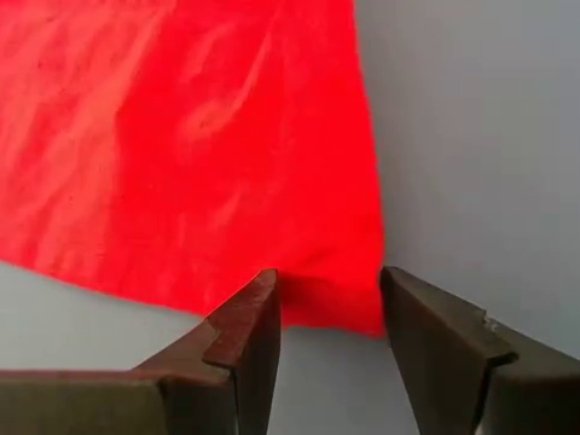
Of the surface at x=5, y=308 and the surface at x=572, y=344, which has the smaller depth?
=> surface at x=572, y=344
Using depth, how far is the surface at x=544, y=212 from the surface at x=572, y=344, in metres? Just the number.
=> 0.036
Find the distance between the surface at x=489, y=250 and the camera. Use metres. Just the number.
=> 0.110
